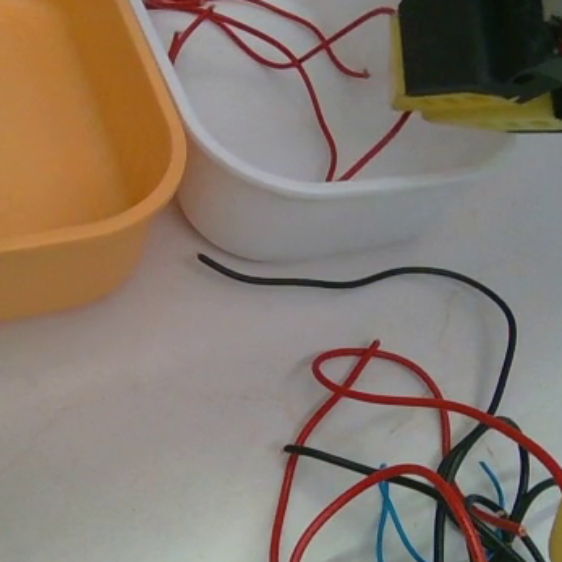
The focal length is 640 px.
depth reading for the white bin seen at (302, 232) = 11 inches
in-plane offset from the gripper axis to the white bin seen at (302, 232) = 1 inch right, 1 inch down
